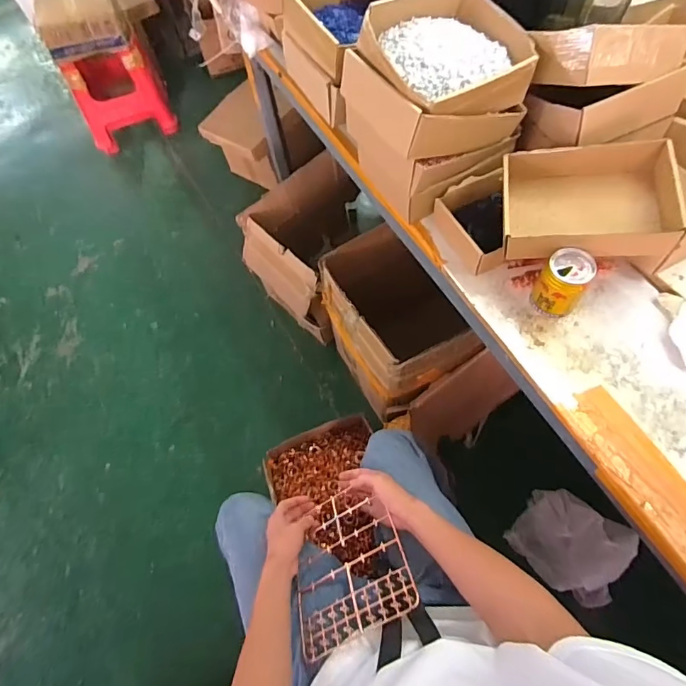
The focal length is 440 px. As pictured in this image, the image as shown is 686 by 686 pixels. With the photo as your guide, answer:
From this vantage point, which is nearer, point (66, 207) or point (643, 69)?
point (643, 69)

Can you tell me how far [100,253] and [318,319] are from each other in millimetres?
919

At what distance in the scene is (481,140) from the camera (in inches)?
26.54

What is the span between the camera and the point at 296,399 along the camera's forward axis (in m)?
1.32

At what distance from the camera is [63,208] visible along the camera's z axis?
1692 millimetres

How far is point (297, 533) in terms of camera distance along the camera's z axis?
669mm

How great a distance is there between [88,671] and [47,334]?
1000mm

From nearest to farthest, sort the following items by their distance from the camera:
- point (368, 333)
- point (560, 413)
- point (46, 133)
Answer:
point (560, 413) → point (368, 333) → point (46, 133)

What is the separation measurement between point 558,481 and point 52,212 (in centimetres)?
192.4

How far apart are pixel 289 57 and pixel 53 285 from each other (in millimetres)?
1236

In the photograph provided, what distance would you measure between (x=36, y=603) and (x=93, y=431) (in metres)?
0.44

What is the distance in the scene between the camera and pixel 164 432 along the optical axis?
51.34 inches

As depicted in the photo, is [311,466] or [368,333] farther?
[311,466]

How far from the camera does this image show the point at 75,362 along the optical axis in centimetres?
142.6

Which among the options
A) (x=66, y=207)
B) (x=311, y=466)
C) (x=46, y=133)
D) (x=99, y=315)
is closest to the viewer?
(x=311, y=466)

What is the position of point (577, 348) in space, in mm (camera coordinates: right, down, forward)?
(335, 8, 630)

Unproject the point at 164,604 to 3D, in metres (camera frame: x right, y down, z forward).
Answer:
(-0.452, 0.665, 1.123)

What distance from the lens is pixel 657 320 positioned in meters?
0.63

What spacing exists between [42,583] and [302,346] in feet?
3.06

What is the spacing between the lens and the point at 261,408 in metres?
1.30

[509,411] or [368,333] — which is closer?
[368,333]

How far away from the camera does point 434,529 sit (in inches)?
23.92

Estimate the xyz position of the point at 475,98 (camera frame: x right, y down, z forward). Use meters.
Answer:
(0.181, -0.335, 0.605)
